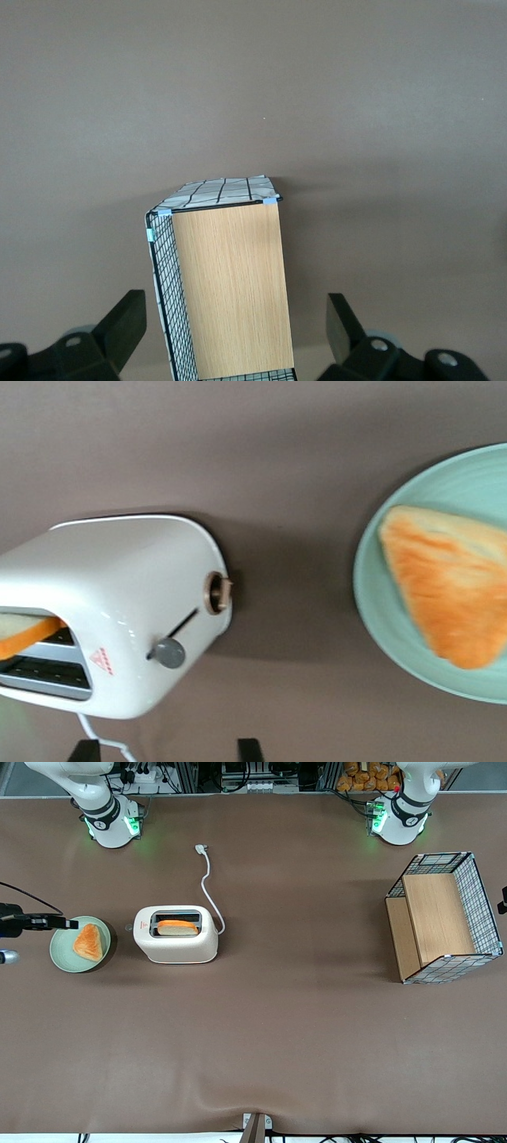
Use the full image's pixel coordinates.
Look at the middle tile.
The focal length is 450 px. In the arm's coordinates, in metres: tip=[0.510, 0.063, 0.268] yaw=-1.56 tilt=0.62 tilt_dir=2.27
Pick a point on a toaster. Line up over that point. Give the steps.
Toaster: at (112, 593)
Spot straight below the gripper: (346, 516)
Offset right in the picture: about -0.125 m
Offset up in the picture: about -0.032 m
Picture right, in the arm's axes = (cos(yaw), sin(yaw)) = (cos(-1.56), sin(-1.56)) = (0.011, -1.000)
Picture up, in the arm's axes = (-sin(yaw), cos(yaw)) = (1.000, 0.011)
Move = offset right * picture right + offset up * picture up = -0.125 * (0.011, -1.000) + (-0.032) * (1.000, 0.011) = (-0.033, 0.125) m
New position = tip + move = (0.510, 0.063) + (-0.033, 0.125) = (0.477, 0.188) m
Length of the move = sqrt((-0.033)^2 + 0.125^2) = 0.129 m
Lined up before moving (within 0.02 m)? 0.129 >= 0.02, so no
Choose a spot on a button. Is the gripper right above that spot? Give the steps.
Button: at (166, 653)
Spot straight below the gripper: (346, 516)
Offset right in the picture: about -0.083 m
Offset up in the picture: about -0.068 m
Picture right, in the arm's axes = (cos(yaw), sin(yaw)) = (cos(-1.56), sin(-1.56)) = (0.011, -1.000)
Picture up, in the arm's axes = (-sin(yaw), cos(yaw)) = (1.000, 0.011)
Move = offset right * picture right + offset up * picture up = -0.083 * (0.011, -1.000) + (-0.068) * (1.000, 0.011) = (-0.069, 0.082) m
New position = tip + move = (0.510, 0.063) + (-0.069, 0.082) = (0.441, 0.145) m
Length of the move = sqrt((-0.069)^2 + 0.082^2) = 0.107 m
Lined up (within 0.02 m)? 0.107 >= 0.02, so no
